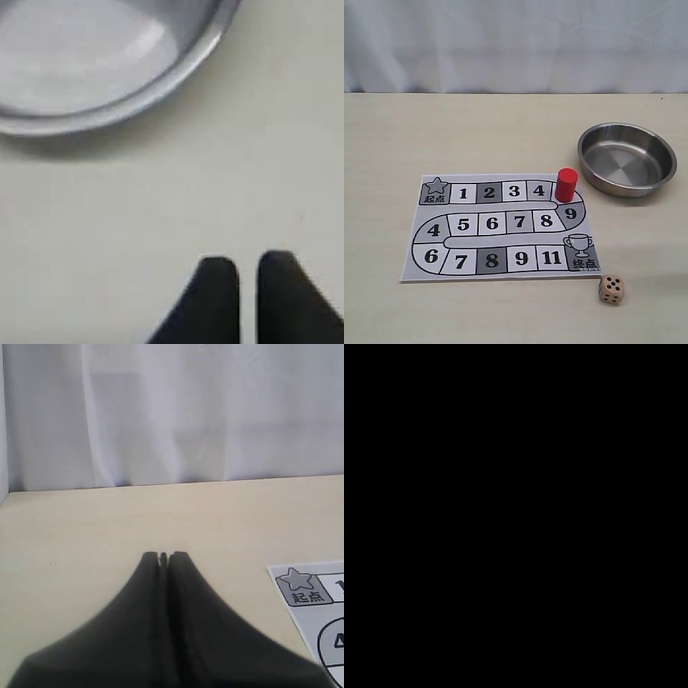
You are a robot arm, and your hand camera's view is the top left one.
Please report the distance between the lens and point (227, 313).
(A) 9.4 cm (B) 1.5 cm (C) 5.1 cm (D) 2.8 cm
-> (A) 9.4 cm
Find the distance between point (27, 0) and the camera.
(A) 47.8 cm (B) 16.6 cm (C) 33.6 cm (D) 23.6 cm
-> (C) 33.6 cm
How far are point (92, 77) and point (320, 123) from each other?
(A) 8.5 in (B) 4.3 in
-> (B) 4.3 in
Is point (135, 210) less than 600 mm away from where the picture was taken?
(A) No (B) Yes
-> (B) Yes
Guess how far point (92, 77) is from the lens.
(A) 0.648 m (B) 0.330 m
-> (B) 0.330 m
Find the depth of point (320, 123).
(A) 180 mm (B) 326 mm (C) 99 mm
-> (B) 326 mm
